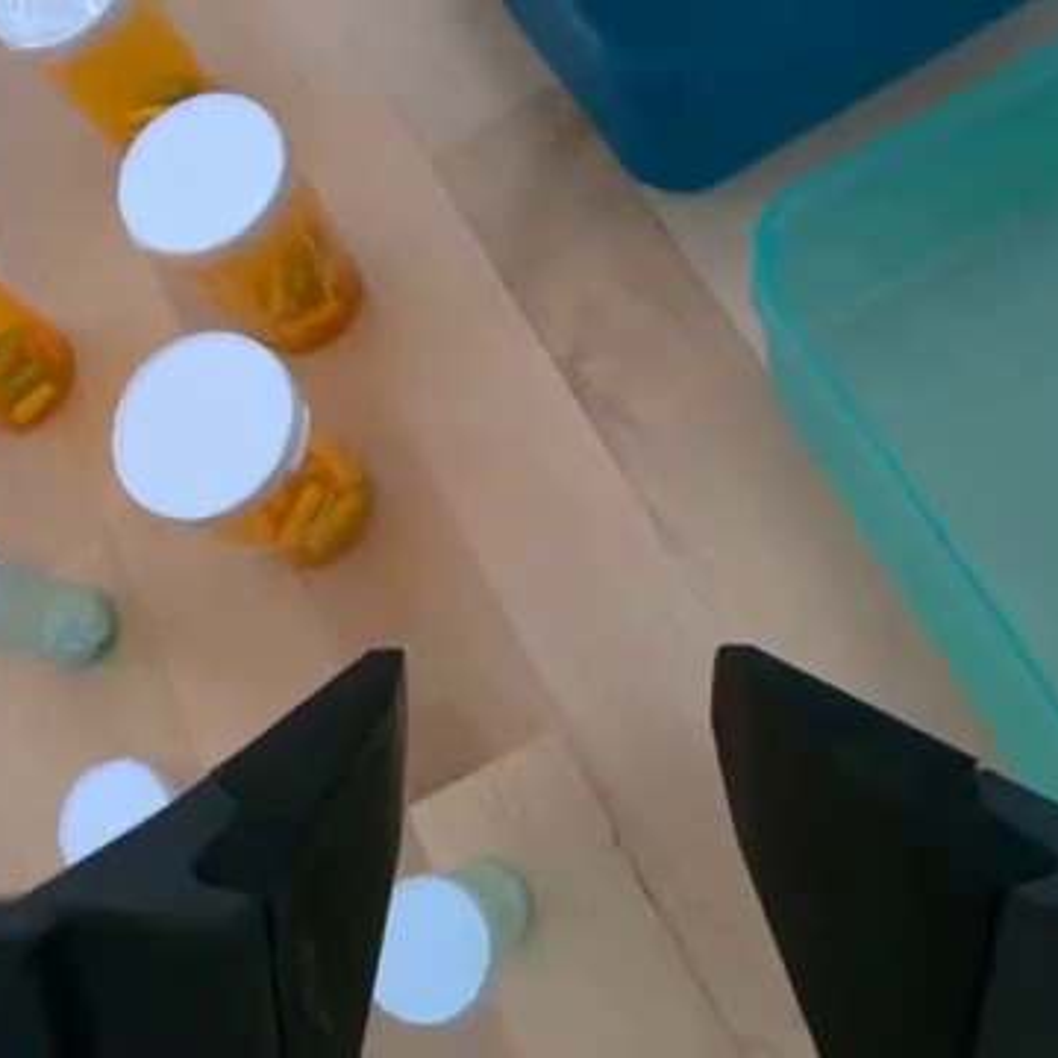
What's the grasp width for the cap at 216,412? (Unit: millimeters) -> 42 mm
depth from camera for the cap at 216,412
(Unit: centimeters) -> 20 cm
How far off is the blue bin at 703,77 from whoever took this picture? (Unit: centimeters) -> 22 cm
